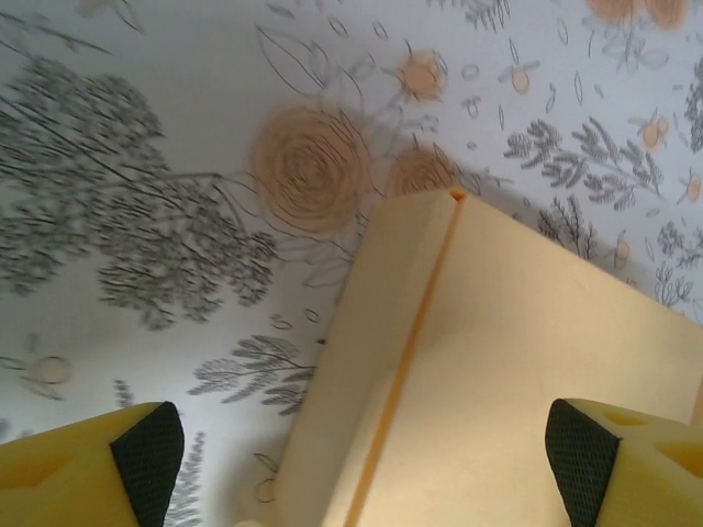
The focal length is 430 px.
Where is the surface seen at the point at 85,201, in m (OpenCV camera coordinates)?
(-0.071, -0.016, 0.111)

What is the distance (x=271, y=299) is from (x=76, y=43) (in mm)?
85

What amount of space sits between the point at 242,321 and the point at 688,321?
0.166m

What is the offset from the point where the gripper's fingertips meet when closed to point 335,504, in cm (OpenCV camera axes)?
(-0.7, 2.5, 1.1)

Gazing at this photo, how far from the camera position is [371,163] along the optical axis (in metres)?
0.146

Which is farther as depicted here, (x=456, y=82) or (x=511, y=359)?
(x=456, y=82)

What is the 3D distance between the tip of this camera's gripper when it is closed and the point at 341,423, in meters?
0.023

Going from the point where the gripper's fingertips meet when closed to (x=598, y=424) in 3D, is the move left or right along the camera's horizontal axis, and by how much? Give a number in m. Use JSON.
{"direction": "right", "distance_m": 0.041}

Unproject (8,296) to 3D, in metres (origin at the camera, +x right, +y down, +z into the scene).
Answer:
(-0.086, 0.008, 0.105)

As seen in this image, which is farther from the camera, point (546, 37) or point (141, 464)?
point (546, 37)

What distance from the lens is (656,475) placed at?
0.198 ft

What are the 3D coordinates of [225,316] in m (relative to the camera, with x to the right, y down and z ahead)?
(-0.039, 0.016, 0.129)

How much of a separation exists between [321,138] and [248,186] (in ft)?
0.093

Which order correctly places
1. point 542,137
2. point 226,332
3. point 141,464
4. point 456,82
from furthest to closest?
point 542,137
point 456,82
point 226,332
point 141,464

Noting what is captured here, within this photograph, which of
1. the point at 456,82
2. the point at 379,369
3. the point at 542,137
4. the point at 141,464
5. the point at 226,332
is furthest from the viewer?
the point at 542,137

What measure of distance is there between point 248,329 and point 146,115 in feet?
0.221

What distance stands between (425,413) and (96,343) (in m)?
0.090

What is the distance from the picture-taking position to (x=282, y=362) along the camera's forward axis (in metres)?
0.137

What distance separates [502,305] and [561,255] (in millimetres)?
28

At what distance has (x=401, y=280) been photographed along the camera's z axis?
4.44 inches

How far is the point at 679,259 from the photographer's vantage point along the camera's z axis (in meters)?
0.229

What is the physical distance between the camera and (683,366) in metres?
0.164

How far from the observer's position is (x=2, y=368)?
10.6 cm

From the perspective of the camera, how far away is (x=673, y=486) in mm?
58

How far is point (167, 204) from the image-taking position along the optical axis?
0.393 ft

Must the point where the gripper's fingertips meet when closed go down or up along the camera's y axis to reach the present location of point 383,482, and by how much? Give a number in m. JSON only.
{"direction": "down", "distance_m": 0.021}
